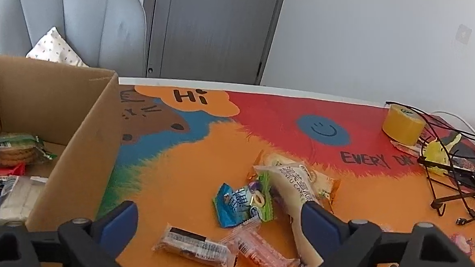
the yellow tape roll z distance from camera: 47.5cm
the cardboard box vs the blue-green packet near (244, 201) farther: the blue-green packet
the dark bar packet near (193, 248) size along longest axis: 6.0cm
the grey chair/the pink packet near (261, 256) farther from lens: the grey chair
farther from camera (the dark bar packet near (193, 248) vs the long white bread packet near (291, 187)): the long white bread packet
